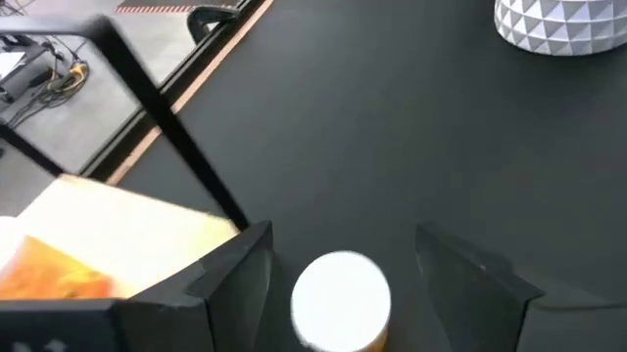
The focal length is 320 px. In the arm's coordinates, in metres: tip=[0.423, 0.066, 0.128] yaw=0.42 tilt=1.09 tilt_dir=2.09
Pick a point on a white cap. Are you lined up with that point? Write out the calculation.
White cap: pixel (340, 293)
Where the gripper would land if lowered vertically: (356, 283)
Offset right in the picture ~ -0.007 m
Offset up in the picture ~ -0.003 m
Picture right, in the arm's axes = (cos(yaw), sin(yaw)) = (cos(0.42), sin(0.42)) = (0.913, 0.408)
Picture up, in the arm's axes = (-sin(yaw), cos(yaw)) = (-0.408, 0.913)
Move = offset right * picture right + offset up * picture up = -0.007 * (0.913, 0.408) + (-0.003) * (-0.408, 0.913) = (-0.005, -0.006) m
Target = tip + move = (0.423, 0.066) + (-0.005, -0.006) = (0.418, 0.060) m
Length of the move = sqrt((-0.005)**2 + (-0.006)**2) = 0.008 m
Lined up (within 0.02 m)? 0.008 < 0.02, so yes
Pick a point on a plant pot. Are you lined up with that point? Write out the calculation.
Plant pot: pixel (554, 27)
Where the gripper would land if lowered vertically: (356, 283)
Offset right in the picture ~ 0.192 m
Offset up in the picture ~ 0.226 m
Picture right, in the arm's axes = (cos(yaw), sin(yaw)) = (cos(0.42), sin(0.42)) = (0.913, 0.408)
Picture up, in the arm's axes = (-sin(yaw), cos(yaw)) = (-0.408, 0.913)
Move = offset right * picture right + offset up * picture up = 0.192 * (0.913, 0.408) + 0.226 * (-0.408, 0.913) = (0.083, 0.285) m
Target = tip + move = (0.423, 0.066) + (0.083, 0.285) = (0.506, 0.351) m
Length of the move = sqrt(0.083**2 + 0.285**2) = 0.297 m
Lined up (within 0.02 m)? 0.297 >= 0.02, so no
